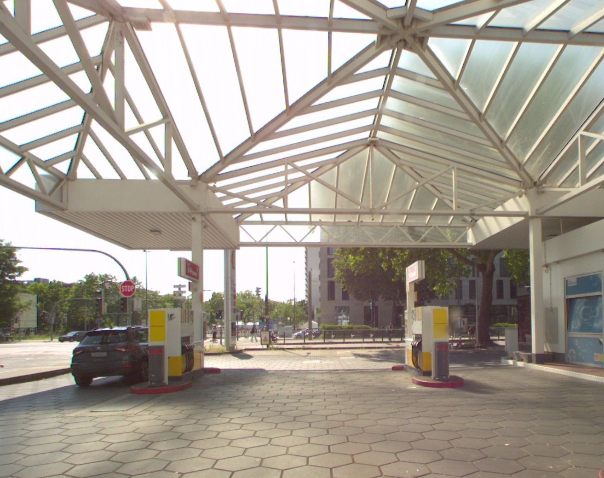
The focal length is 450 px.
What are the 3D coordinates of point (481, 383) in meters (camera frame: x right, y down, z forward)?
(4.31, 3.39, 9.88)

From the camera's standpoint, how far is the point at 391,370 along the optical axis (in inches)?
536

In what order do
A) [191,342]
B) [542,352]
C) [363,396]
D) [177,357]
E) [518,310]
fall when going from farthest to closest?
1. [518,310]
2. [542,352]
3. [191,342]
4. [177,357]
5. [363,396]

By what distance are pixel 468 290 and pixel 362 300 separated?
23.3 metres

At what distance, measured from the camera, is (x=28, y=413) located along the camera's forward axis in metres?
7.92

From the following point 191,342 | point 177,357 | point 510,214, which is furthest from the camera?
point 510,214

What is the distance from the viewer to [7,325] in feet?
228

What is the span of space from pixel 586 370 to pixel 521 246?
943 centimetres

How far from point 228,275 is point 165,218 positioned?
11.1 metres

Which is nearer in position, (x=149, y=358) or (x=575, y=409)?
(x=575, y=409)

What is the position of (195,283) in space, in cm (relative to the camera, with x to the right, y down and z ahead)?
(-319, 143, 1424)

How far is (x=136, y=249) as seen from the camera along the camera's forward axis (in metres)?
20.8

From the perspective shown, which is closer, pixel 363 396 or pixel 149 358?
pixel 363 396

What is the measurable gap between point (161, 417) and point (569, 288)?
41.4 ft

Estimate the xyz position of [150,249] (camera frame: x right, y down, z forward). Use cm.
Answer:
(-651, 60, 2084)

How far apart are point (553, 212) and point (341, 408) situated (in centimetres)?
1081

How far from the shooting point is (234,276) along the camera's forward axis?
2722cm

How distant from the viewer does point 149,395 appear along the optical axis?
9460 mm

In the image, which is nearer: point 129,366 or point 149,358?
point 129,366

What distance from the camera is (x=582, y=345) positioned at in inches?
490

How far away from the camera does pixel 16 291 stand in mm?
68572

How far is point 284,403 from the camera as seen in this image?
8.04 metres

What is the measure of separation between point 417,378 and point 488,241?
1020 centimetres
